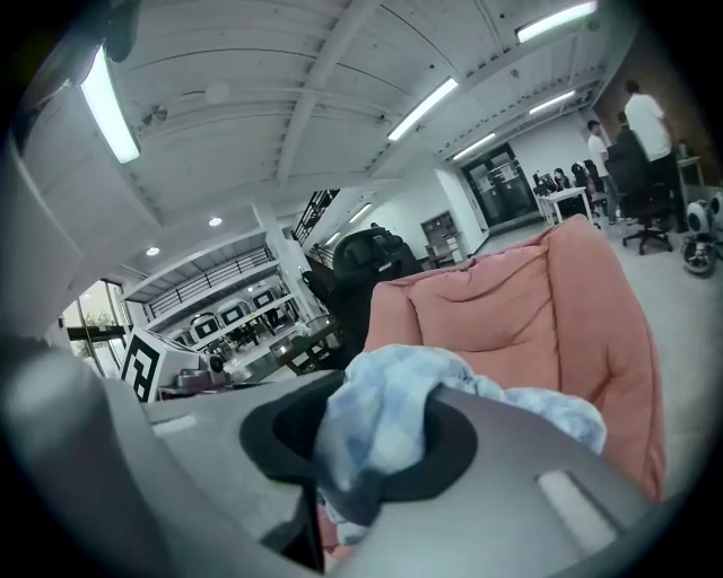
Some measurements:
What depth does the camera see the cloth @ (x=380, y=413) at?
0.3 feet
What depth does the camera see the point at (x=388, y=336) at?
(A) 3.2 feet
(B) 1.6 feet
B
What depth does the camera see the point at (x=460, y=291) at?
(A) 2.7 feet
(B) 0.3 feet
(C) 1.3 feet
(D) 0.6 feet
C
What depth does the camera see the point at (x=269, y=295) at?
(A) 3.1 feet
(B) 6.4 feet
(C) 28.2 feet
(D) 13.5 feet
B
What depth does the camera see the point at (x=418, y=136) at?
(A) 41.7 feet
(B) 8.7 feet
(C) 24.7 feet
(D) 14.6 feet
B
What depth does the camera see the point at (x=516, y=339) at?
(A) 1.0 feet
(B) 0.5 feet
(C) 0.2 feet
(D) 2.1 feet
A
